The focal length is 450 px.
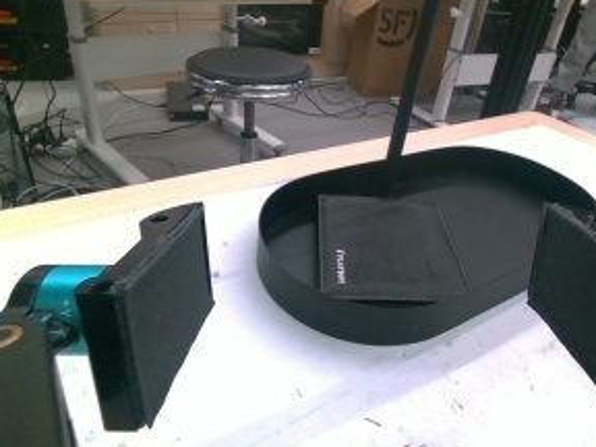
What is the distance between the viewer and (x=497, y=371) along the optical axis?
9.56 inches

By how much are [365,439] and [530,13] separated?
4.520ft

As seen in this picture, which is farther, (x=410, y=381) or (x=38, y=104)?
(x=38, y=104)

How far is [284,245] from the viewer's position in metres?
0.32

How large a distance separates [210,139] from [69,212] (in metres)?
1.66

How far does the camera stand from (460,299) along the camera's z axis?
0.828 feet

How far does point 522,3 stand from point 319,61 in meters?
1.72

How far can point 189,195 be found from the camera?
373 millimetres

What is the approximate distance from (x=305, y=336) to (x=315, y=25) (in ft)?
9.54

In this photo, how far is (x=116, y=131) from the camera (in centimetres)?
194.8

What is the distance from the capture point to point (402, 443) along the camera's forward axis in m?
0.20

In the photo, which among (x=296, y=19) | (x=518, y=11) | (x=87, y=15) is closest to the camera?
(x=518, y=11)

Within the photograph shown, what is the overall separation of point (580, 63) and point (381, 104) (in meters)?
1.22

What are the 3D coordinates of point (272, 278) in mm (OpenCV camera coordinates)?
(-15, 33, 271)

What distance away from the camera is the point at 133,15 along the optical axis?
66.33 inches

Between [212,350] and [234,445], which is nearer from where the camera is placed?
[234,445]

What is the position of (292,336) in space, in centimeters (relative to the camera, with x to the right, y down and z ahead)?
(-0.3, 6.4, 25.5)

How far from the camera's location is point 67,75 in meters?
2.36

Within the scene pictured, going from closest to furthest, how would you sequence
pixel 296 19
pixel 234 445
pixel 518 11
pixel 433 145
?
1. pixel 234 445
2. pixel 433 145
3. pixel 518 11
4. pixel 296 19

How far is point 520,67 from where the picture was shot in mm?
1286

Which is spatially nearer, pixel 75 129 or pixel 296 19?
pixel 75 129

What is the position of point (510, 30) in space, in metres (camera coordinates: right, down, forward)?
(0.624, -0.570, 1.275)

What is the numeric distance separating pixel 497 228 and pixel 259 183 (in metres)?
0.21
